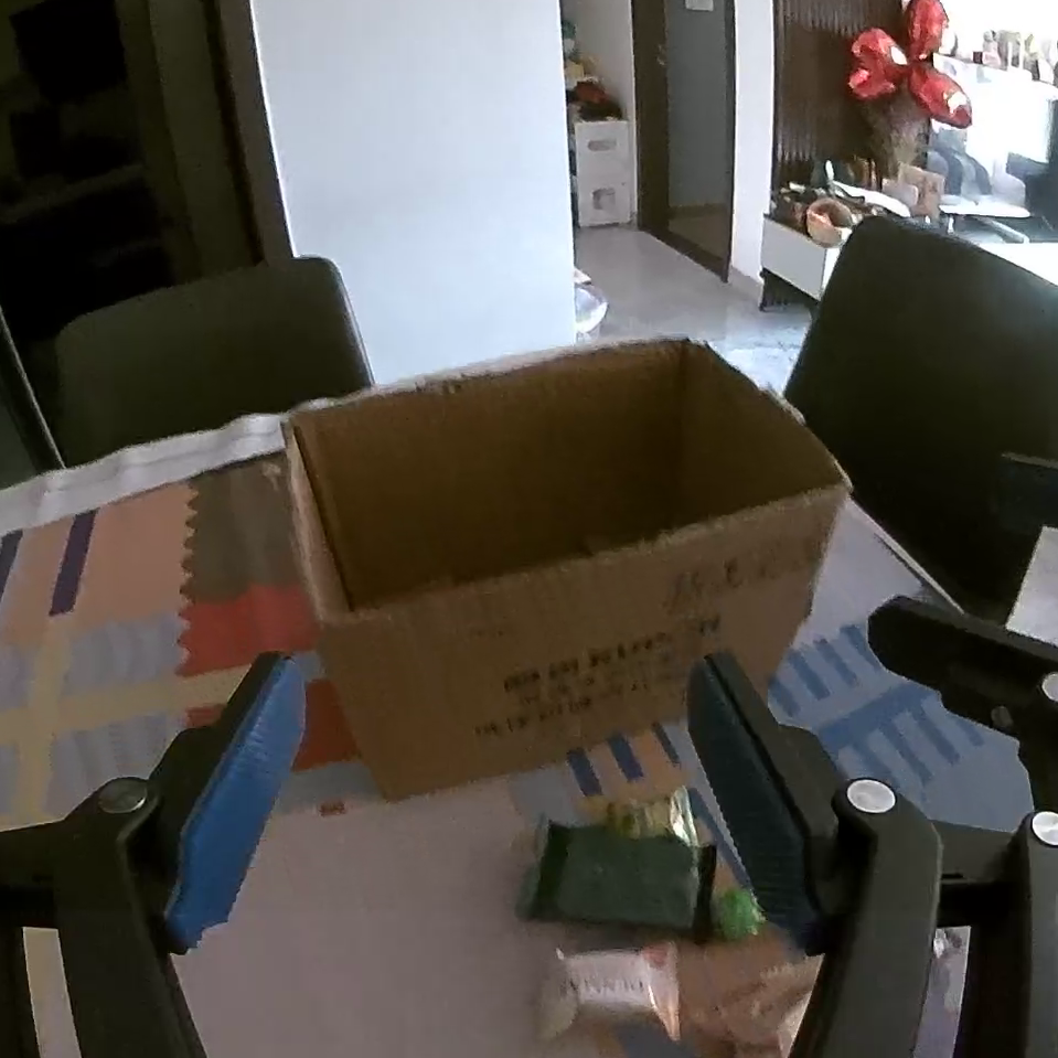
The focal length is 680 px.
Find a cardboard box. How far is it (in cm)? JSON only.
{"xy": [560, 621], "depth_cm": 25.9}
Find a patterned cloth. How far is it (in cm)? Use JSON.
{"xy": [365, 990], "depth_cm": 24.2}
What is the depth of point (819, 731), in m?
0.329
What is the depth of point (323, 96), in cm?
111.6
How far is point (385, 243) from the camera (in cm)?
132.8
